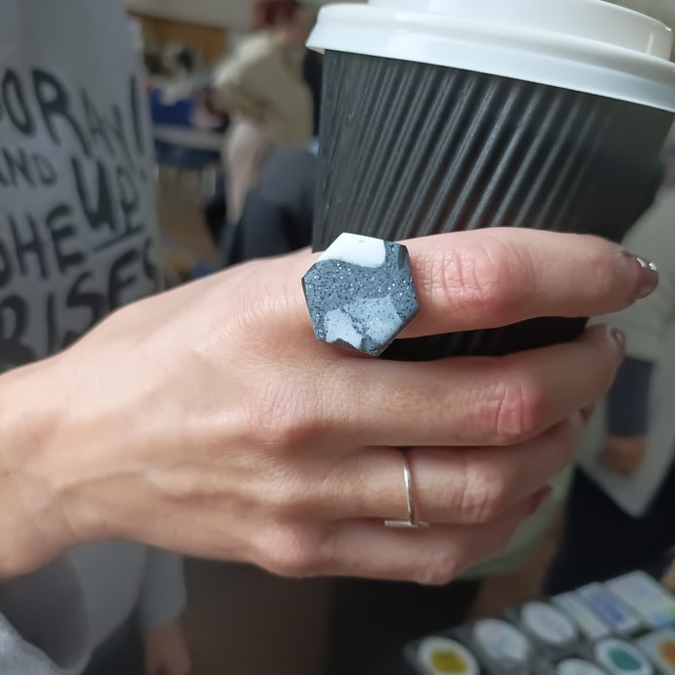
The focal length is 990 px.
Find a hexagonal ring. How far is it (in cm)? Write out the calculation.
Position in the image: (361, 293)
Edge pixels: (347, 347), (375, 239)
Size in the image = √((375 − 347)² + (347 − 239)²) = 112 px
Actual size ≈ 2.4 cm
Distance = focal length × actual size ÷ size in the image = 990 × 2.4 ÷ 112 = 21.2 cm
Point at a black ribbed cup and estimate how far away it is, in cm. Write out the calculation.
Position in the image: (474, 168)
Edge pixels: (319, 151), (648, 189)
Size in the image = √((648 − 319)² + (189 − 151)²) = 331 px
Actual size ≈ 7.5 cm
Distance = focal length × actual size ÷ size in the image = 990 × 7.5 ÷ 331 = 22.4 cm
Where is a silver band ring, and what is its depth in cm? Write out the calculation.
Position in the image: (411, 502)
Edge pixels: (404, 450), (407, 528)
Size in the image = √((407 − 404)² + (528 − 450)²) = 78 px
Actual size ≈ 1.9 cm
Distance = focal length × actual size ÷ size in the image = 990 × 1.9 ÷ 78 = 24.1 cm
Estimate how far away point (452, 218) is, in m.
0.23
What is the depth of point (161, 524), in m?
0.26
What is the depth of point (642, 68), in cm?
21.2
